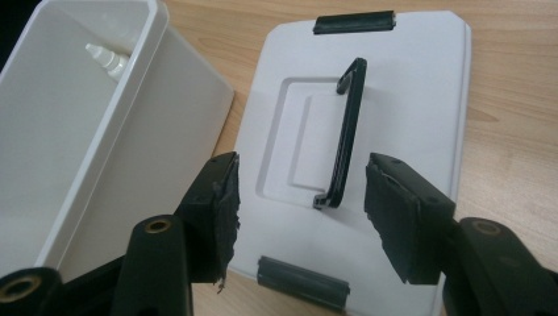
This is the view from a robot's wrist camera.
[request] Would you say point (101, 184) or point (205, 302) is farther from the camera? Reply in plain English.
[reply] Depth comparison of point (101, 184) and point (205, 302): the farther is point (205, 302).
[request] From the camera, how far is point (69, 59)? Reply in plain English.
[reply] Relative to the camera, point (69, 59) sits at a depth of 11.8 inches.
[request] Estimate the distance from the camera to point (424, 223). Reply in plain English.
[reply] As far as I can tell, point (424, 223) is 2.8 inches from the camera.
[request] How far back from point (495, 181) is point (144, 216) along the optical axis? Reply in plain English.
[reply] The depth offset of point (144, 216) relative to point (495, 181) is 1.6 inches.
